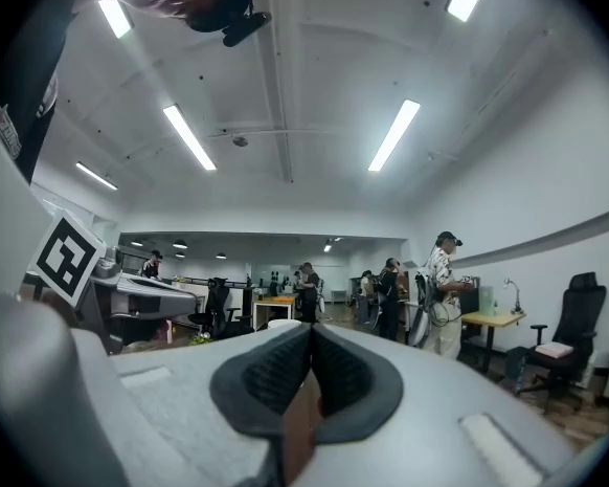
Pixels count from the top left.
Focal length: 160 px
Prompt: Need to know if the spot at pixel x=341, y=133 is further from the camera than the spot at pixel x=369, y=222.
Response: no

Prompt: Need to know if the spot at pixel x=223, y=124 is further from the camera than the spot at pixel x=360, y=115.
Response: yes

Prompt: Need to know if the spot at pixel x=262, y=164 is further from the camera than the spot at pixel x=326, y=265.
Response: no

Prompt: Checking: how far is the spot at pixel x=300, y=119 from my camera right now in m? Leave out the unit.
Response: 2.07

Prompt: How far does the spot at pixel x=326, y=265 sit from the spot at pixel x=300, y=119 in m? Leave out the unit.
Response: 4.33

